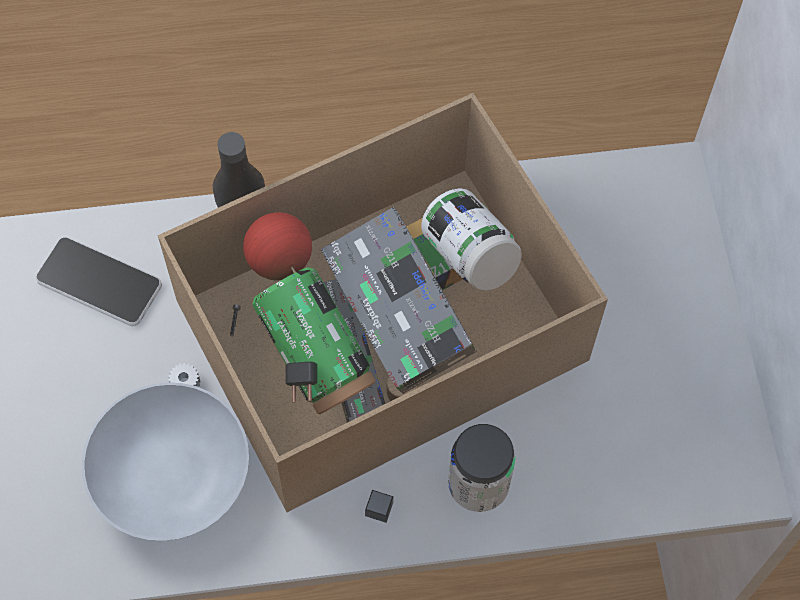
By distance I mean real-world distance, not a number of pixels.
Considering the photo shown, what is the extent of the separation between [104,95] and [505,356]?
142.7cm

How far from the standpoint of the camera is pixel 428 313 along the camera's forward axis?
1696mm

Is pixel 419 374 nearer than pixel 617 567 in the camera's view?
Yes

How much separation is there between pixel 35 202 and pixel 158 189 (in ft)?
0.722

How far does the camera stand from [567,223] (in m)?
1.892

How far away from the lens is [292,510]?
1731mm

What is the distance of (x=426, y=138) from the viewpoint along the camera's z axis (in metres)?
1.797

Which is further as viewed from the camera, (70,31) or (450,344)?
(70,31)

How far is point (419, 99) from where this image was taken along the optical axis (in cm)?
283.6

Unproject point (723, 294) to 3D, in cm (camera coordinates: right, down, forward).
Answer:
(39.2, -0.7, 185.1)

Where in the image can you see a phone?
[98, 281]

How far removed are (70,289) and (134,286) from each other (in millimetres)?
77

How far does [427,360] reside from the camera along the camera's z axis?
1.683m

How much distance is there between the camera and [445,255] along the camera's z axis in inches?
67.24

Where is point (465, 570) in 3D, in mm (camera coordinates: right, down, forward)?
(105, 435, 2455)

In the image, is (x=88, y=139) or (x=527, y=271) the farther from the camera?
(x=88, y=139)

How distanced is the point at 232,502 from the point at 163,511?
9.2 centimetres

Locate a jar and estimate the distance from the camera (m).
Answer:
(481,467), 1.639 m

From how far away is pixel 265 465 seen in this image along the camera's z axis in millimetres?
1714
